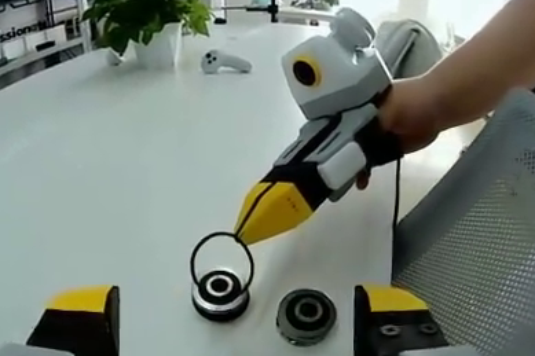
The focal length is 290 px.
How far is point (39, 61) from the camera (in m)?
2.00
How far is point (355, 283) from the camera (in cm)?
21.7
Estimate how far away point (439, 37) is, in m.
3.86
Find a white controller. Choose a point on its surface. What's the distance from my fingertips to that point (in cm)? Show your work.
Where the fingertips would meet: at (257, 294), depth: about 11.6 cm
White controller: at (215, 59), depth: about 70.8 cm
Forward = object depth - fingertip depth = 70.8 - 11.6 = 59.2 cm
Right of the fingertips: about -9.1 cm
Down from the fingertips: about -30.8 cm
Total distance = sqrt(forward^2 + right^2 + down^2) = sqrt(59.2^2 + (-9.1)^2 + (-30.8)^2) = 67.4 cm
